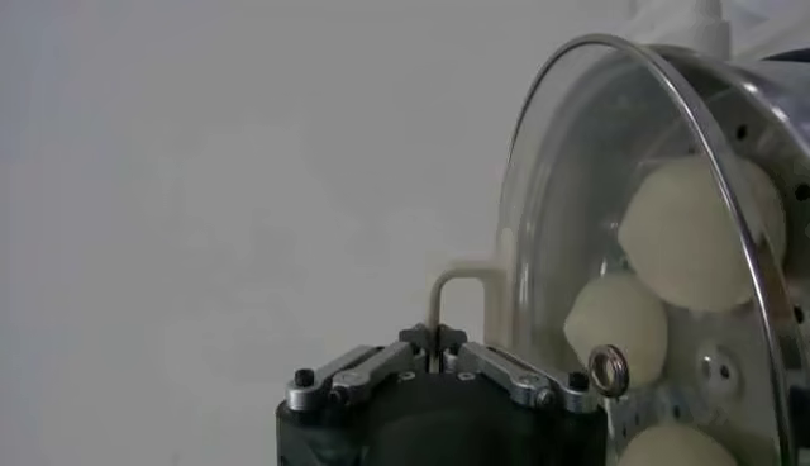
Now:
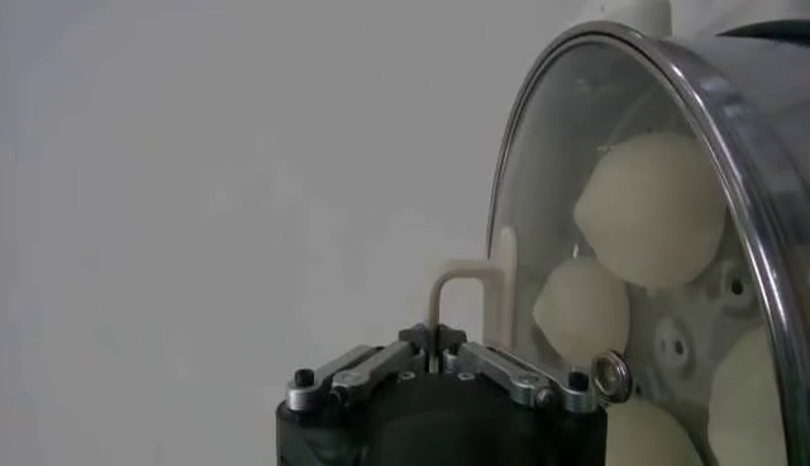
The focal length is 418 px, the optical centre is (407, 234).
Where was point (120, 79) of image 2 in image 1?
[145, 90]
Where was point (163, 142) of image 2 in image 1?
[186, 152]
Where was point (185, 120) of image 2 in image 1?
[208, 131]
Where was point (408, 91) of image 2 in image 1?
[429, 104]
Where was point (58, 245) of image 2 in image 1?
[82, 253]
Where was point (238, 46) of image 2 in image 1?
[262, 58]
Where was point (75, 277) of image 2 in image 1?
[98, 286]
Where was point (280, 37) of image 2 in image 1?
[303, 49]
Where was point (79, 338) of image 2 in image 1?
[100, 346]
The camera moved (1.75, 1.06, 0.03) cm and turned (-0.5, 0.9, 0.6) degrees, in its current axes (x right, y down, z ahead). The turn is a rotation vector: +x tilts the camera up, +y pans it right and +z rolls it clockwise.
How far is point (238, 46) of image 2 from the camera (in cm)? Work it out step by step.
In image 1: (262, 58)
Lens distortion: small
Corrected for the turn = (262, 58) rotated by (0.5, -0.9, -0.6) degrees = (252, 54)
Disparity in x = 252 − 238 = 14 px
Pixels from centre = 252 − 407 = -155 px
Depth = (focal length × move right − pixels from centre × move ahead) / disparity = (418 × 1.75 − (-155) × 0.03) / 14 = (731.5 − (-4.65)) / 14 = 736.15 / 14 = 52.6 cm
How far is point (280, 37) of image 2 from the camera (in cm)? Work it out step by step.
In image 1: (303, 49)
Lens distortion: small
Corrected for the turn = (303, 49) rotated by (0.5, -0.9, -0.6) degrees = (294, 45)
Disparity in x = 294 − 280 = 14 px
Pixels from centre = 294 − 407 = -113 px
Depth = (focal length × move right − pixels from centre × move ahead) / disparity = (418 × 1.75 − (-113) × 0.03) / 14 = (731.5 − (-3.39)) / 14 = 734.89 / 14 = 52.5 cm
